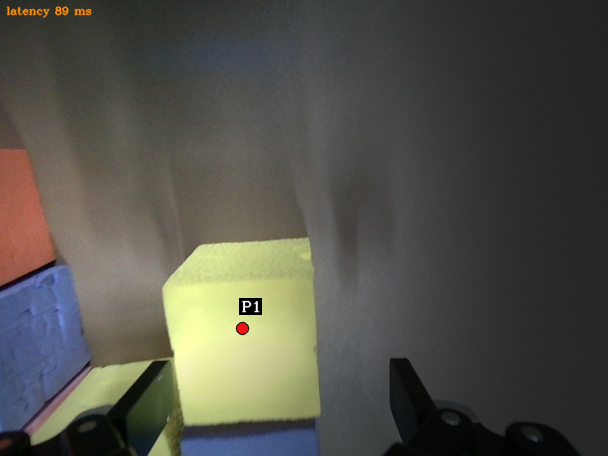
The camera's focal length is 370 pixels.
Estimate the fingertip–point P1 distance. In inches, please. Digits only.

1.5

